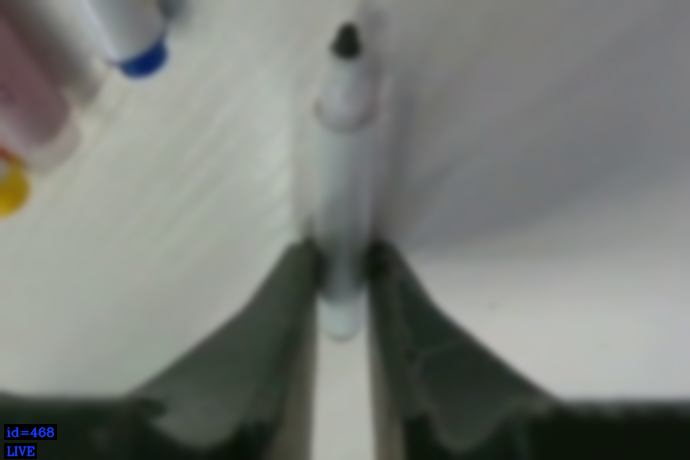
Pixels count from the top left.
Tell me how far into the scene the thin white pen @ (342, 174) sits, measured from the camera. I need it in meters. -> 0.122
